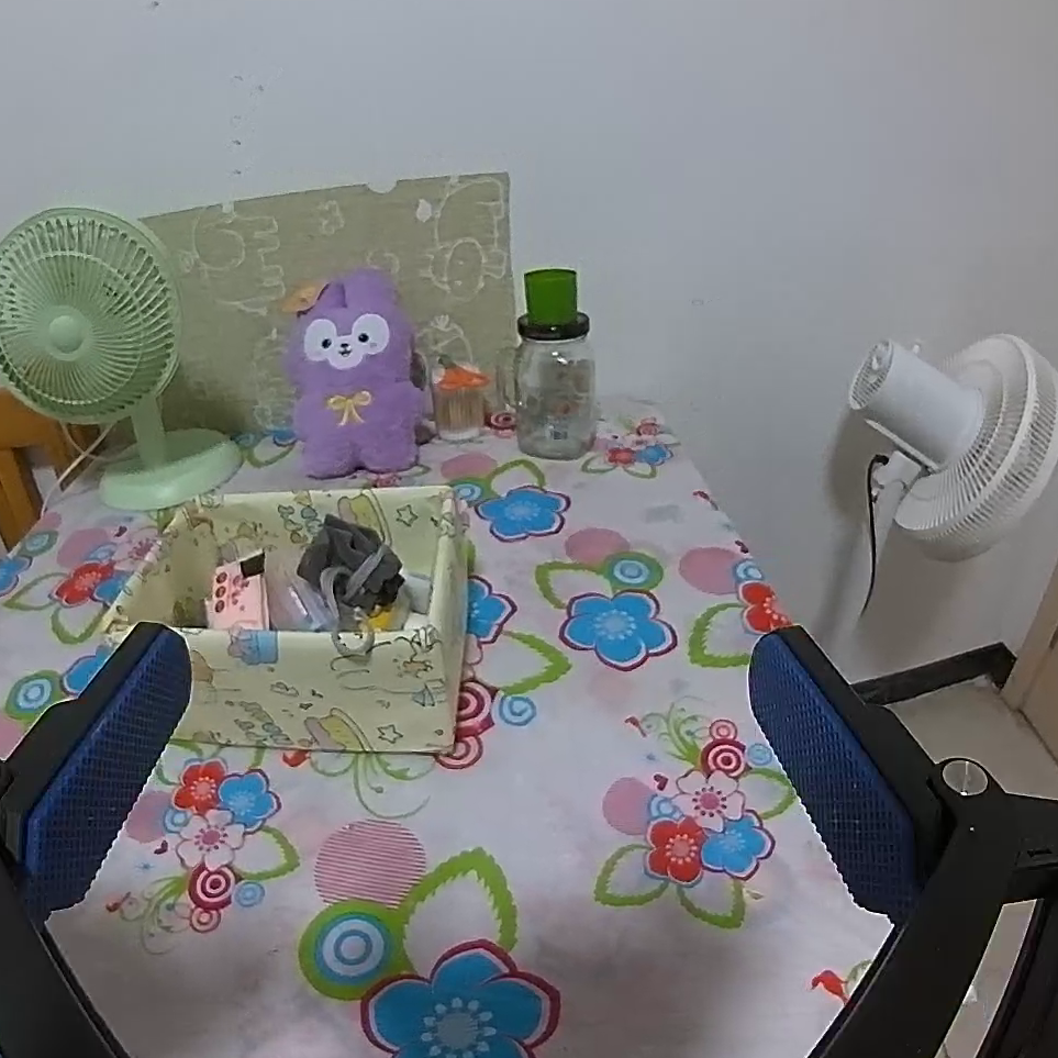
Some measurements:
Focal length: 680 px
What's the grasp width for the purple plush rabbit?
Approximately 12 centimeters.
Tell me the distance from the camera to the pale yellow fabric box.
Roughly 34 centimeters.
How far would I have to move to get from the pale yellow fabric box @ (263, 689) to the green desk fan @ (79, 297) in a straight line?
That's roughly 39 centimeters.
